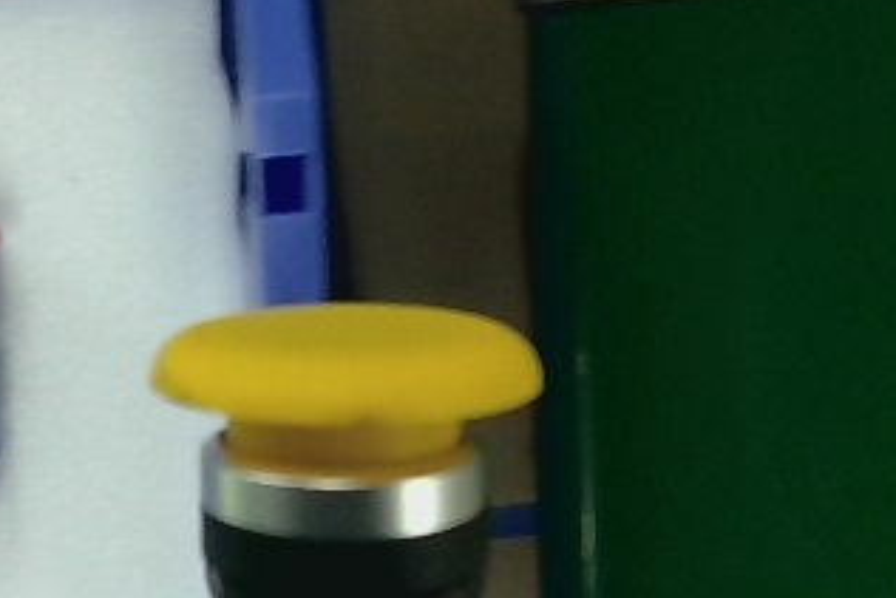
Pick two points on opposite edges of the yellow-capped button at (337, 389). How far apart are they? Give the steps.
Real span ≈ 4.0 cm
Edges: (160, 389), (540, 389)
Span in pixels = 540 - 160 = 380 px
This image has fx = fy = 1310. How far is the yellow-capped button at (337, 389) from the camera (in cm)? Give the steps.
Depth = focal length * real span / span in pixels = 1310 * 4.0 / 380 = 13.8 cm
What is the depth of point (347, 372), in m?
0.129
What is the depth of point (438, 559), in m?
0.127
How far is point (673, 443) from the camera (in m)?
0.308
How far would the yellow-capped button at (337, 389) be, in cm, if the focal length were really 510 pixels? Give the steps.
Depth = focal length * real span / span in pixels = 510 * 4.0 / 380 = 5.4 cm
